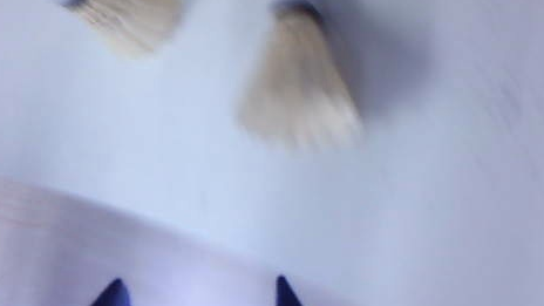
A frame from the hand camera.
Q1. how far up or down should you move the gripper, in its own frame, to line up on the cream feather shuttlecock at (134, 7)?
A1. 0.053 m down

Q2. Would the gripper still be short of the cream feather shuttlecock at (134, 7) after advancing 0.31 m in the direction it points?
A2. no

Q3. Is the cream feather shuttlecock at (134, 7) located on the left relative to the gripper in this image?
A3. yes

